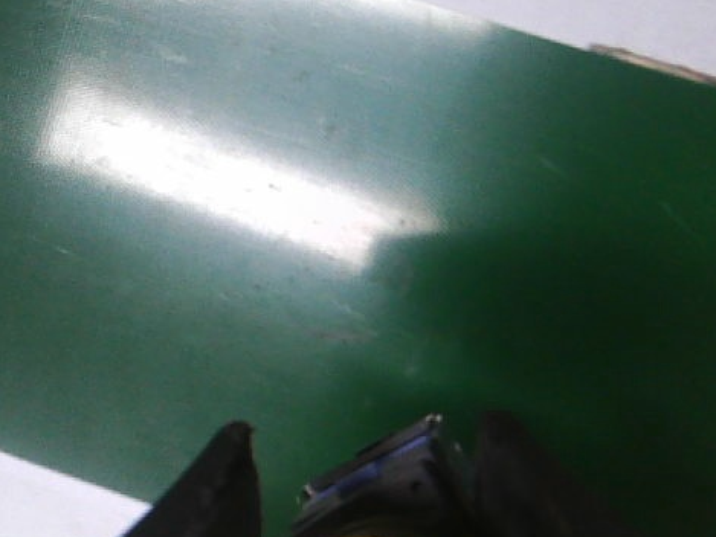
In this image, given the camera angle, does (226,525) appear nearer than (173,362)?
Yes

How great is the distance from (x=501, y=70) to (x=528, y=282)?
0.053 metres

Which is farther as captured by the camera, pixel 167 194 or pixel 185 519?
pixel 167 194

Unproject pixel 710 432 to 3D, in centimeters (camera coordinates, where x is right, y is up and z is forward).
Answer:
(8.6, -4.0, 18.5)

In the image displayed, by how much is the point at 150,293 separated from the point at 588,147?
11.8 cm

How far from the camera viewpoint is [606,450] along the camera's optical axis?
0.188 m

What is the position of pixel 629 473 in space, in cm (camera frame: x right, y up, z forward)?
(6.7, -5.1, 18.7)

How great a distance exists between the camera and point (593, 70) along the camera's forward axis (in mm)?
184

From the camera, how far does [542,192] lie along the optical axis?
0.187 metres

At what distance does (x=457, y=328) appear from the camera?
0.627ft

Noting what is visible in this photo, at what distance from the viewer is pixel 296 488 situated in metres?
0.197

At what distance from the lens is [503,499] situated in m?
0.098

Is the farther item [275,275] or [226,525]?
[275,275]

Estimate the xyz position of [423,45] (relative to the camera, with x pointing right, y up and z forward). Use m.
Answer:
(0.016, 0.056, 0.189)

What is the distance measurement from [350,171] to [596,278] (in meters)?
0.067

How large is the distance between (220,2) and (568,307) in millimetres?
118

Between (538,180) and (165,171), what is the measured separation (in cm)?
9.6

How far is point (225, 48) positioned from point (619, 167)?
10.4cm

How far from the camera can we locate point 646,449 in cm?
18.7

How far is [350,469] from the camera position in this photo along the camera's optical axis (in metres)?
0.126

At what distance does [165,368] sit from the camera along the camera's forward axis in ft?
0.656
